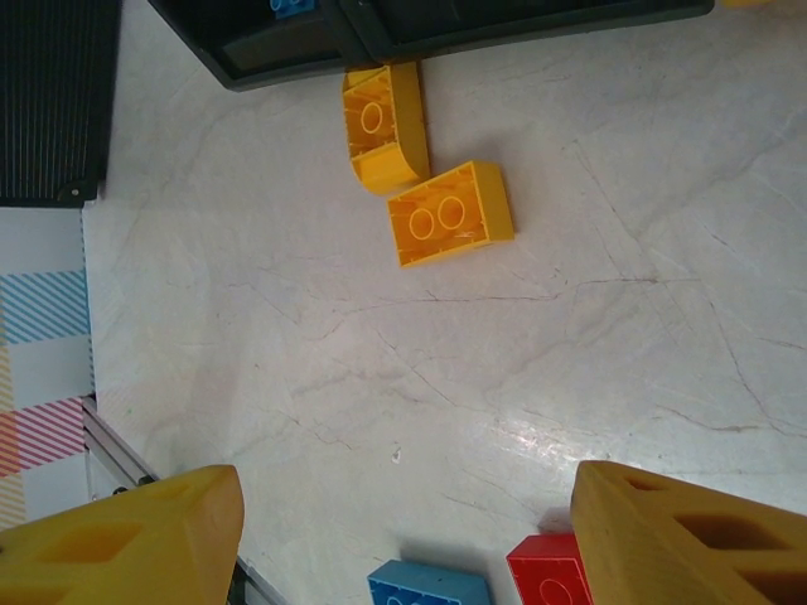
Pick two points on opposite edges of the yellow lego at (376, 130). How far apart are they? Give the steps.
Real size ≈ 3.6 cm
Opposite edges: (346, 134), (423, 124)
Size in the image = √((423 - 346)² + (134 - 124)²) = 78 px
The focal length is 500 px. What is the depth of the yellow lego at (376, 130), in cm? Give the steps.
Distance from the camera = focal length × real size / size in the image = 500 × 3.6 / 78 = 23.1 cm
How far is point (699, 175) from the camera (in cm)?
15.7
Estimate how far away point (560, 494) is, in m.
0.204
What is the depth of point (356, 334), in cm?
27.7
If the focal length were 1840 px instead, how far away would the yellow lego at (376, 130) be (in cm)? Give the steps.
Distance from the camera = focal length × real size / size in the image = 1840 × 3.6 / 78 = 84.9 cm
